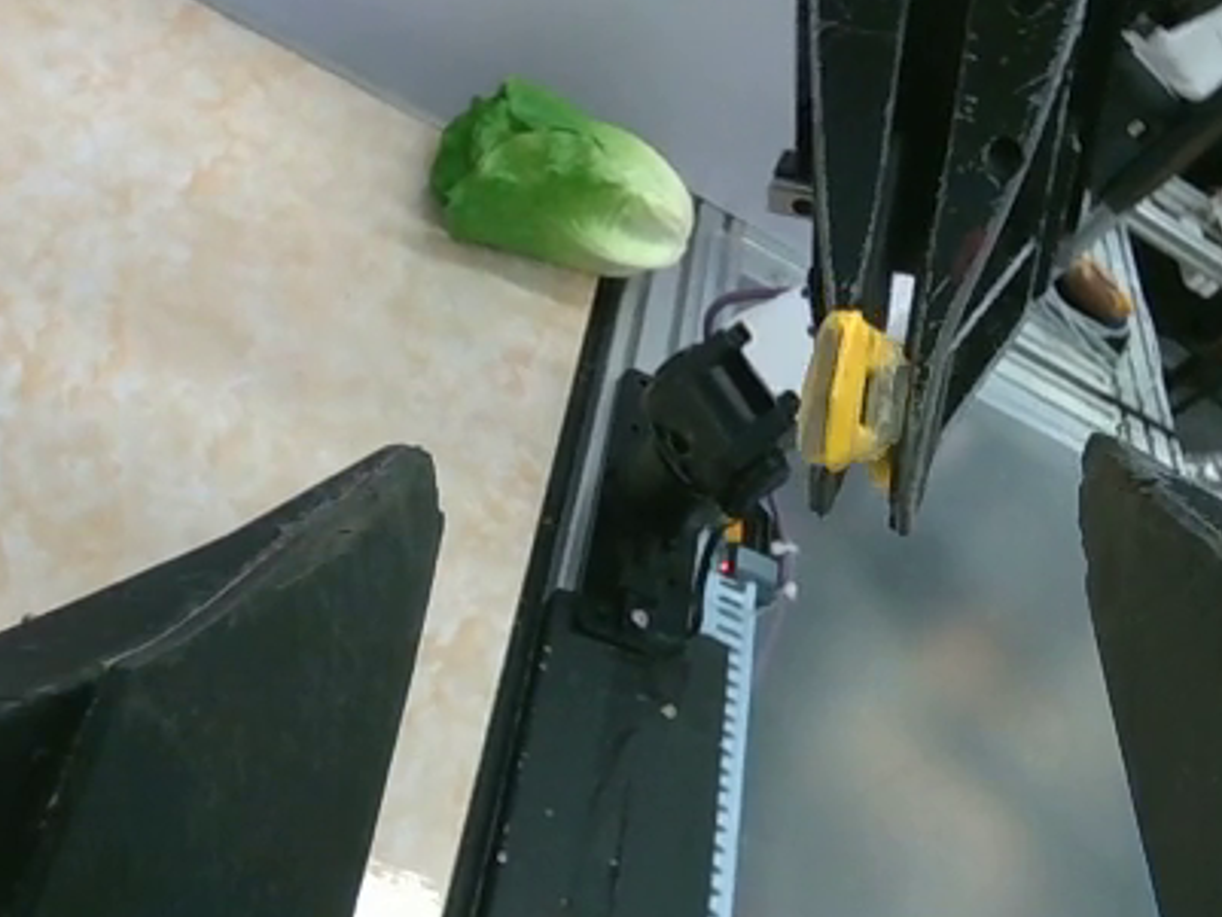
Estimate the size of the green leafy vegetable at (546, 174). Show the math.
Physical size ≈ 17.6 cm
Edges: (440, 147), (694, 213)
Size in the image = √((694 - 440)² + (213 - 147)²) = 262 px
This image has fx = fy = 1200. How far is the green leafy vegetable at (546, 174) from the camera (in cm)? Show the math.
Depth = focal length · physical size / size in the image = 1200 · 17.6 / 262 = 80.6 cm
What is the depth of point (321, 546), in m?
0.110
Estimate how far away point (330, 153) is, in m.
0.778
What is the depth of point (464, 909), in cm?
53.9
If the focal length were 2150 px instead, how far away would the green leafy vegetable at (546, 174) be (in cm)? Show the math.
Depth = focal length · physical size / size in the image = 2150 · 17.6 / 262 = 144.4 cm
